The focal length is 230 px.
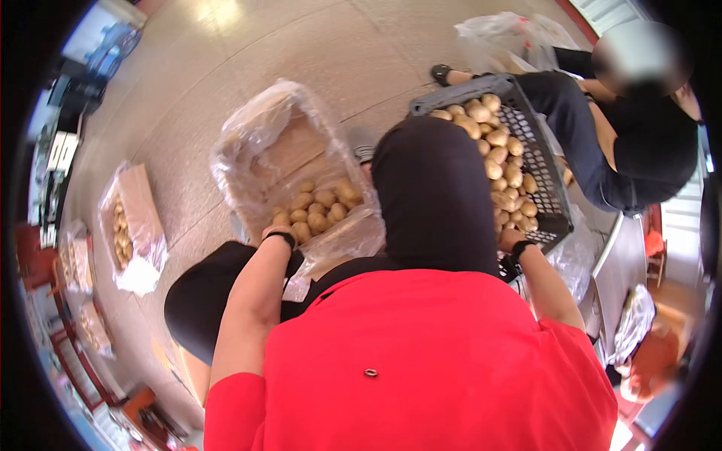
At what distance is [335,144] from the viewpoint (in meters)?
0.52

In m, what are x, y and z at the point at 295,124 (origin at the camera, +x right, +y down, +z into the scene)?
(-0.222, -0.333, 0.647)

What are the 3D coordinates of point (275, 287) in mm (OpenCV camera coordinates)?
(-150, 93, 352)

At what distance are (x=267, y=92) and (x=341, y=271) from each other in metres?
0.49

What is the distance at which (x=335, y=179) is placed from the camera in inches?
25.46

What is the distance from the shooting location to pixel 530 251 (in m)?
0.40

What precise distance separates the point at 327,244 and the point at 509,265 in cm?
44.9

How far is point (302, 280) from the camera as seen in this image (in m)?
0.56

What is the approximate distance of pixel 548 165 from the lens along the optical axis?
0.47 m

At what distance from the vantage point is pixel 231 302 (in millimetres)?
285

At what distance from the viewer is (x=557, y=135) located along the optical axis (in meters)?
0.47

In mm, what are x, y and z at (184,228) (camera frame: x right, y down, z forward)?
(-722, -9, 708)

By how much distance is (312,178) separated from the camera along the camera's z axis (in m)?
0.69

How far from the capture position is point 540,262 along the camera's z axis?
0.36m
